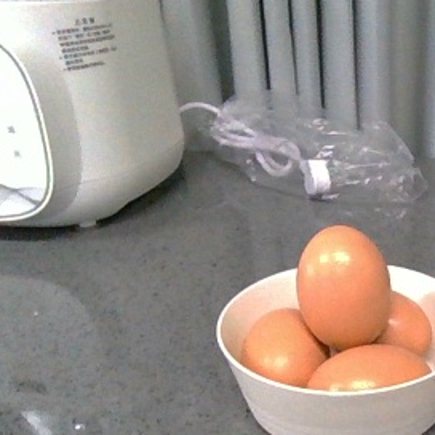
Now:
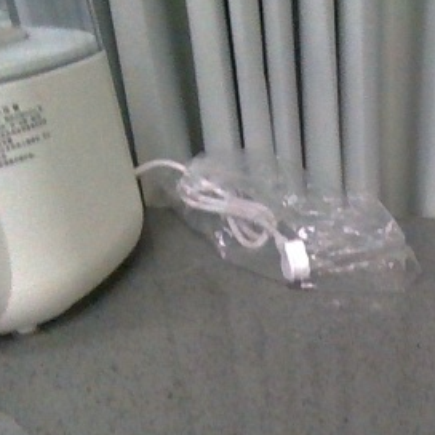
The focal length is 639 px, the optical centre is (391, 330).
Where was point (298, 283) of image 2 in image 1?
[319, 196]
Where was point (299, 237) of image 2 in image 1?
[321, 156]
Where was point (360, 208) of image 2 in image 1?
[374, 134]
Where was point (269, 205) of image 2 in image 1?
[292, 138]
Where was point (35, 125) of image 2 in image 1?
[106, 38]
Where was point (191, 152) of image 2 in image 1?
[223, 99]
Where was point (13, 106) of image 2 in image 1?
[90, 19]
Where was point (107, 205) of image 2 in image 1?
[158, 122]
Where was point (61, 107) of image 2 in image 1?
[125, 28]
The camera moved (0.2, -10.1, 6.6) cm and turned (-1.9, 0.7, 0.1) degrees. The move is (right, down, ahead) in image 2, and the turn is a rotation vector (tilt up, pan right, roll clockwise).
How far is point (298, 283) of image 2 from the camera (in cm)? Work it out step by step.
Match in image 1: (319, 196)
Lens distortion: small
Corrected for the turn = (319, 196) rotated by (1.9, -0.7, -0.1) degrees = (310, 174)
Disparity in y = 174 - 283 = -109 px
Pixels from centre = 174 - 330 = -156 px
Depth = (focal length · move down - pixels from centre · move ahead) / disparity = (639 · (-10.1) - (-156) · 6.6) / (-109) = (-6453.9 - (-1029.6)) / (-109) = -5424.3 / (-109) = 49.8 cm
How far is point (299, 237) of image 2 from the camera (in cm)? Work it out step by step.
Match in image 1: (321, 156)
Lens distortion: small
Corrected for the turn = (321, 156) rotated by (1.9, -0.7, -0.1) degrees = (312, 133)
Disparity in y = 133 - 237 = -104 px
Pixels from centre = 133 - 330 = -197 px
Depth = (focal length · move down - pixels from centre · move ahead) / disparity = (639 · (-10.1) - (-197) · 6.6) / (-104) = (-6453.9 - (-1300.2)) / (-104) = -5153.7 / (-104) = 49.6 cm
